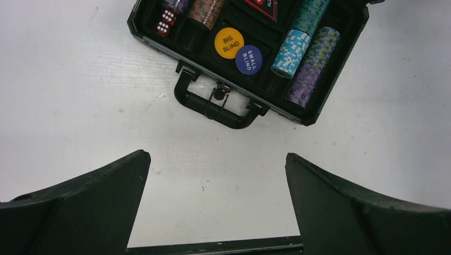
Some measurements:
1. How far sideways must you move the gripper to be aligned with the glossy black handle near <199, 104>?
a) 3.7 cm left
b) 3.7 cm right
a) 3.7 cm left
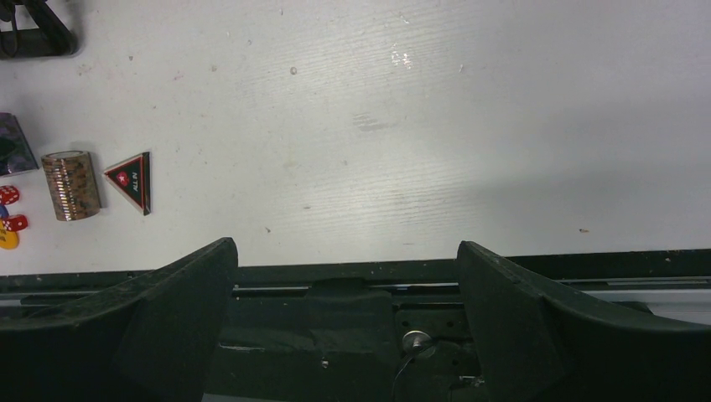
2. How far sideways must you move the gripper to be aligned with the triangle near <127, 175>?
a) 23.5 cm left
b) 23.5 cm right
a) 23.5 cm left
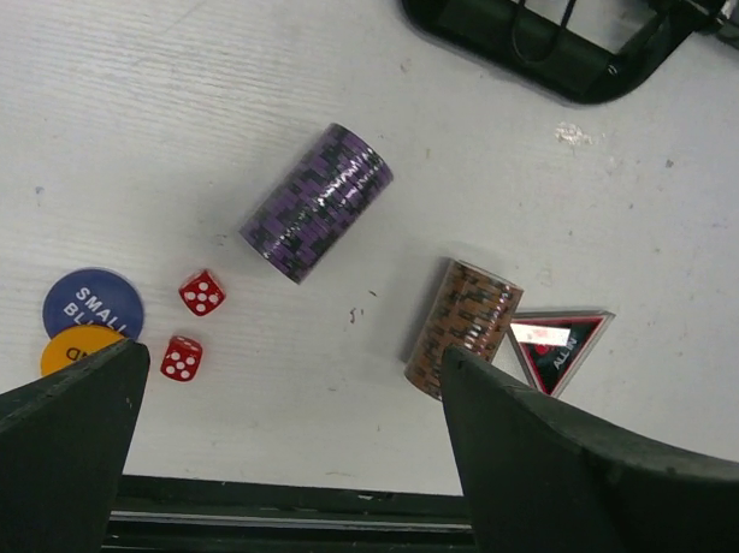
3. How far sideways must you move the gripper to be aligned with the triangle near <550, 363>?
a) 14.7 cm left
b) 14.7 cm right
b) 14.7 cm right
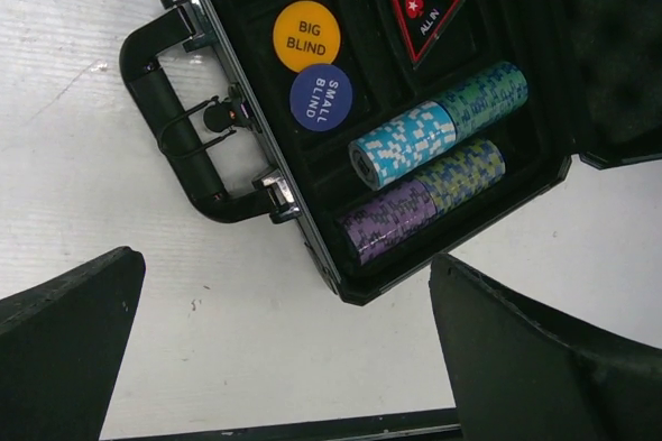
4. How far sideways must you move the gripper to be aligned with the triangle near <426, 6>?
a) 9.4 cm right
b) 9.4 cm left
a) 9.4 cm right
